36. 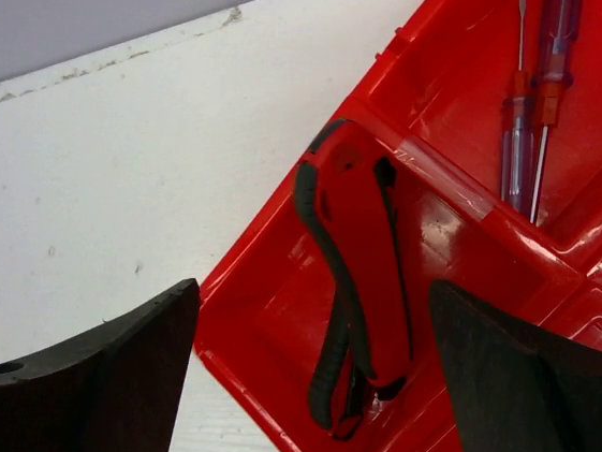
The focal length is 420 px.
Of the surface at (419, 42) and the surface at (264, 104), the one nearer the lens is the surface at (419, 42).
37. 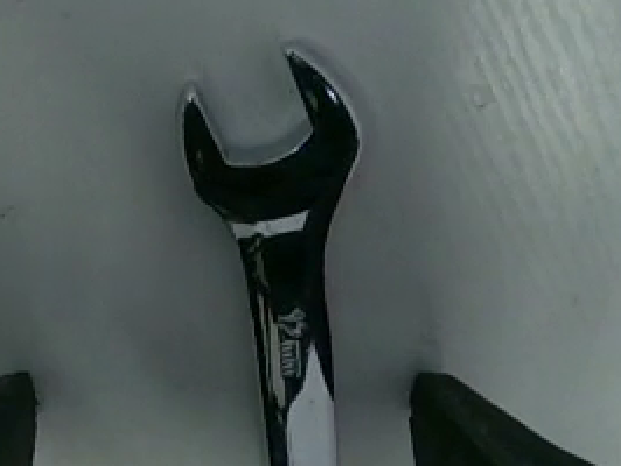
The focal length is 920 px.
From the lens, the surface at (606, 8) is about 11.8 centimetres away.
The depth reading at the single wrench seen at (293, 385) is 14.0 centimetres.
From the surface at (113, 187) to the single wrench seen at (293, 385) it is 4.1 centimetres.
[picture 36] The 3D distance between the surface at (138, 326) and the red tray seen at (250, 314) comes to 15.9 centimetres.
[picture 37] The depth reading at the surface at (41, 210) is 12.6 centimetres.
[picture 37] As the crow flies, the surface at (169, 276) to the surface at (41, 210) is 2.1 centimetres.
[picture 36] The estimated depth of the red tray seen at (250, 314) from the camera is 25.9 centimetres.
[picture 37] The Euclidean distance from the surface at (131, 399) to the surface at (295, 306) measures 3.3 centimetres.
